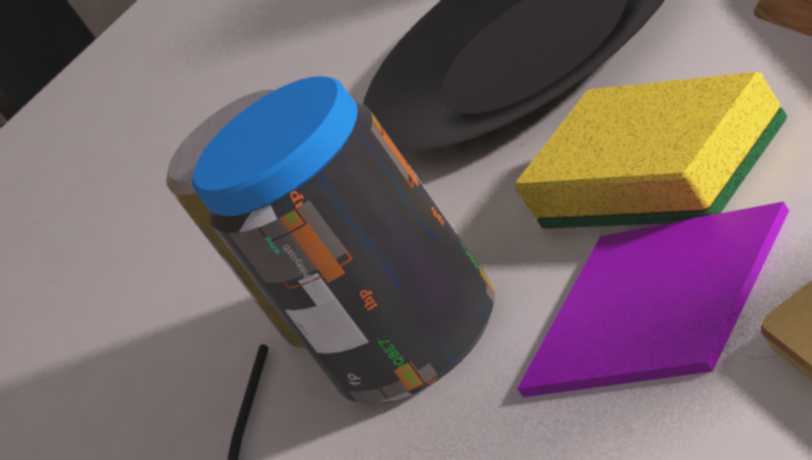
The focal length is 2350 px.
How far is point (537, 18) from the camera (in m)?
1.294
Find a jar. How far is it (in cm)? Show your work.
Position in the image: (344, 241)
Endpoints: (247, 107), (440, 377)
Size in pixels = sqrt((440 - 247)^2 + (377 - 107)^2) = 332 px
True size ≈ 15.0 cm
Depth = focal length * true size / size in pixels = 2350 * 15.0 / 332 = 106.2 cm
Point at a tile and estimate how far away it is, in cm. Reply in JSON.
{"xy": [655, 302], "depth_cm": 99.8}
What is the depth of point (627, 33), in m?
1.193
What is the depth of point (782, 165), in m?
1.037
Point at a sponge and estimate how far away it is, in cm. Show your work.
Position in the image: (652, 151)
Endpoints: (527, 166), (770, 141)
Size in pixels = sqrt((770 - 527)^2 + (166 - 141)^2) = 244 px
True size ≈ 11.8 cm
Depth = focal length * true size / size in pixels = 2350 * 11.8 / 244 = 113.6 cm
